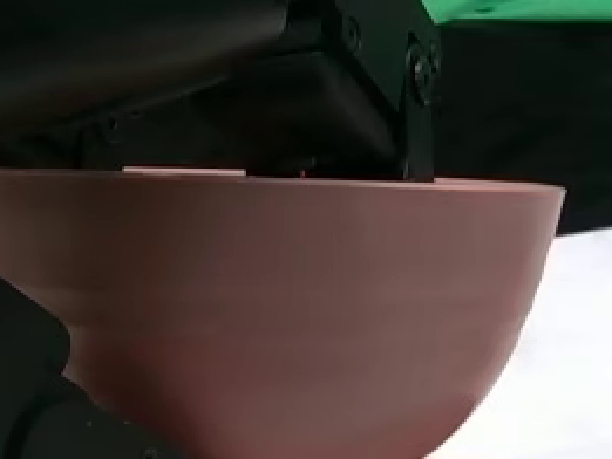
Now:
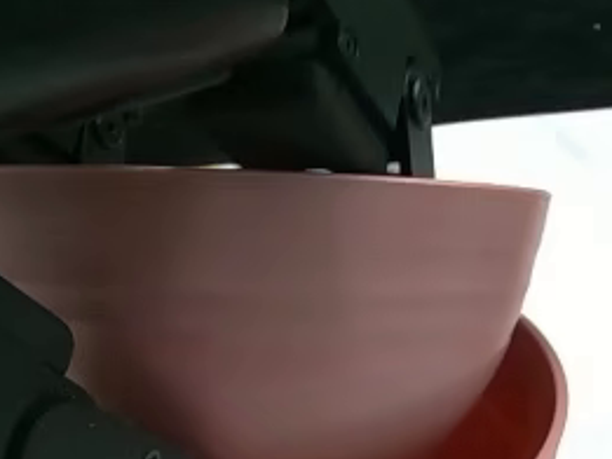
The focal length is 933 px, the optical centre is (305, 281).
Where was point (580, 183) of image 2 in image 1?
out of view
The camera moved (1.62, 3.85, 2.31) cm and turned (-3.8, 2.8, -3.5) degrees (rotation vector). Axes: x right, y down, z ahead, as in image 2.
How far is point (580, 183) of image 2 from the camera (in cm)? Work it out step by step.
Match in image 1: out of view, so can't triangulate
Depth ≈ 44.2 cm
